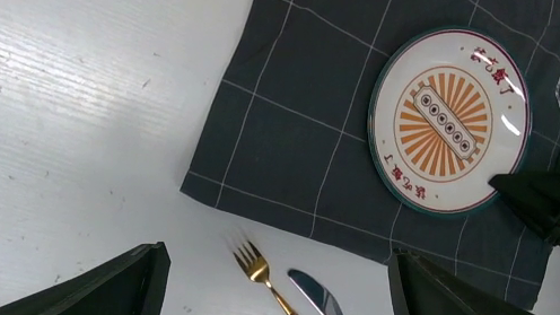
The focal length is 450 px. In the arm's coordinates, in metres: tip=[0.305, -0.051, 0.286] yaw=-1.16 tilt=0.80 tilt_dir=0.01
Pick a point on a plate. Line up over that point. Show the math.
Plate: pixel (449, 119)
Going straight down, the gripper lands at: (174, 180)
Error right in the image ≈ 0.295 m
Error up in the image ≈ 0.061 m
Image right, in the arm's axes = (cos(yaw), sin(yaw)) = (cos(-1.16), sin(-1.16)) = (0.399, -0.917)
Image up, in the arm's axes = (-sin(yaw), cos(yaw)) = (0.917, 0.399)
Move = error right * image right + error up * image up = 0.295 * (0.399, -0.917) + 0.061 * (0.917, 0.399) = (0.174, -0.246) m
Goal = tip + move = (0.305, -0.051) + (0.174, -0.246) = (0.479, -0.297) m
Distance to move = sqrt(0.174^2 + (-0.246)^2) = 0.301 m
Lined up before moving (within 0.02 m)? 0.301 >= 0.02, so no
